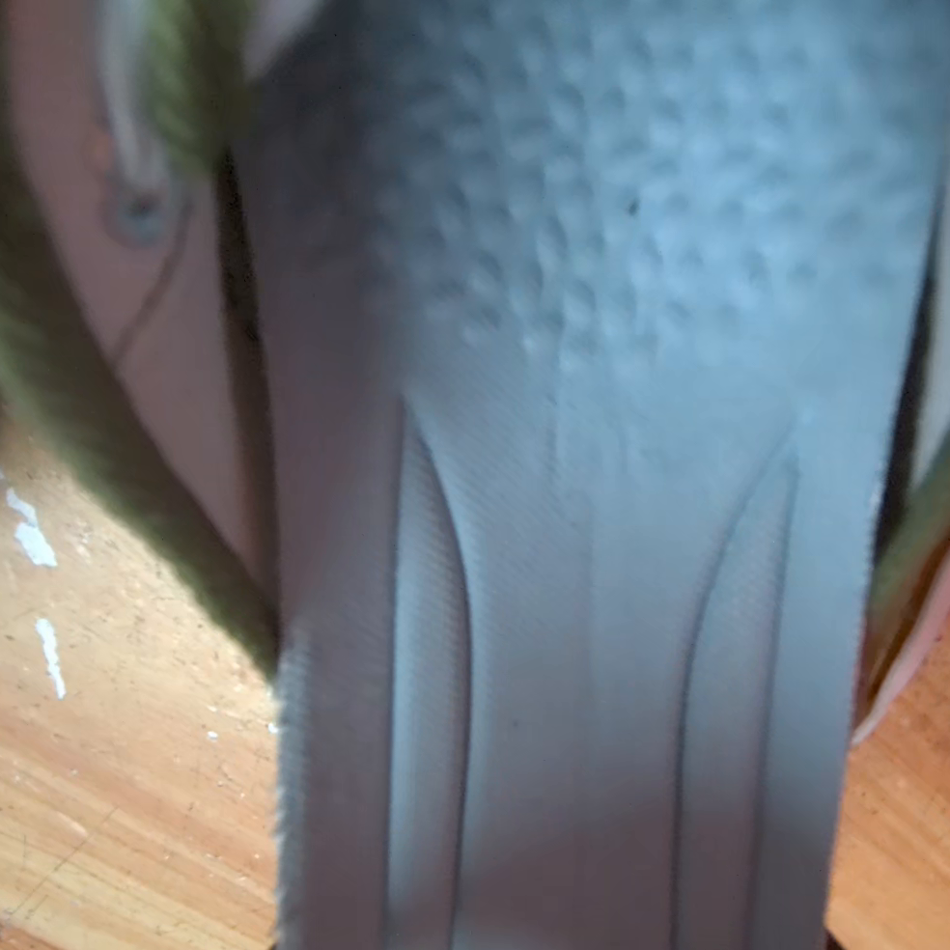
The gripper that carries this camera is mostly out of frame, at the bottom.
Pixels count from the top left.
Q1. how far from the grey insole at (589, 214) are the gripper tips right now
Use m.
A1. Something like 0.088 meters.

